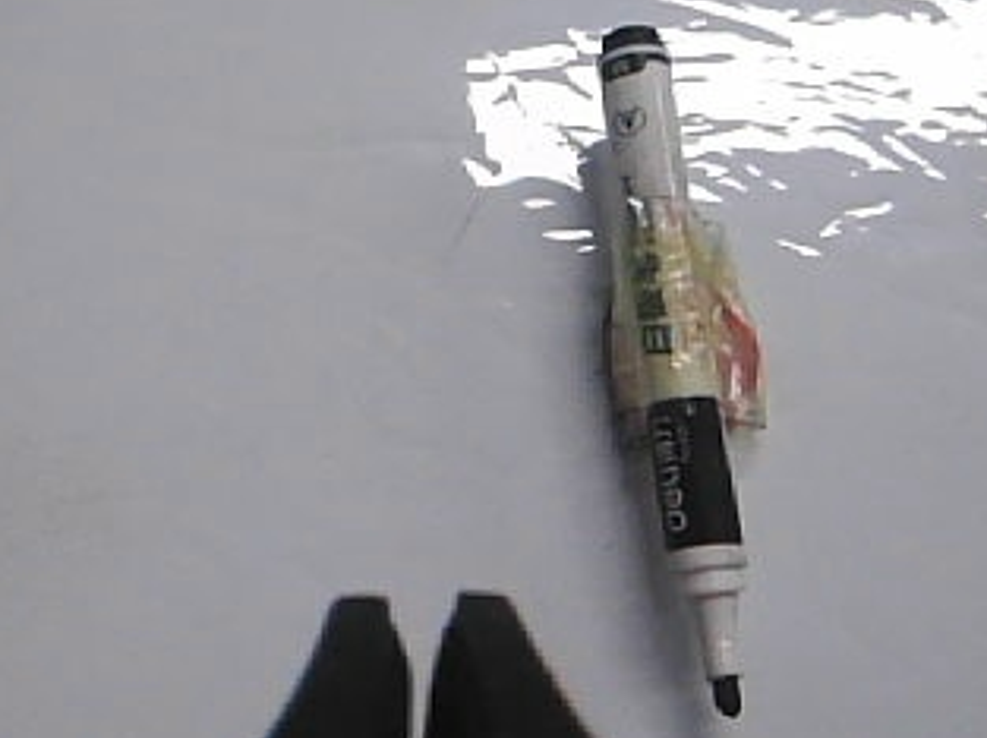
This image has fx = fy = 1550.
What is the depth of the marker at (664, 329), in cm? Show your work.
Actual size: about 13.8 cm
Endpoints: (618, 31), (725, 713)
Size in pixels = sqrt((725 - 618)^2 + (713 - 31)^2) = 690 px
Depth = focal length * actual size / size in pixels = 1550 * 13.8 / 690 = 31.0 cm
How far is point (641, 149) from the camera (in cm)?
31.6
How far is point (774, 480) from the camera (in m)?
0.312
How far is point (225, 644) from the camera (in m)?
0.301
